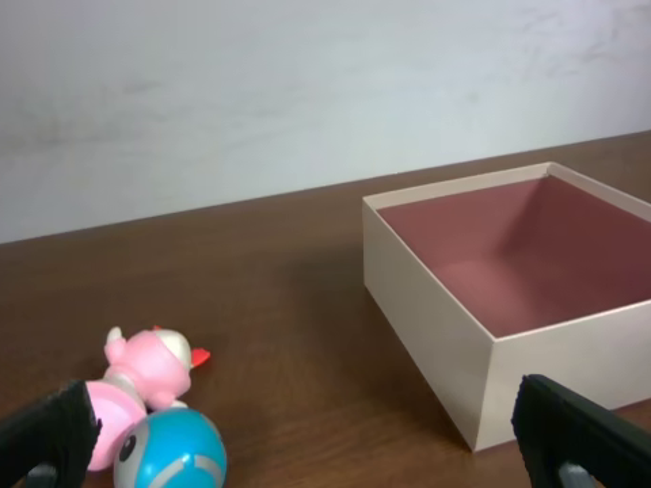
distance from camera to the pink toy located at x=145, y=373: 294 mm.
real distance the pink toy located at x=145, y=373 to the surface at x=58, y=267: 287 mm.
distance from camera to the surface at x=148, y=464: 214 mm.
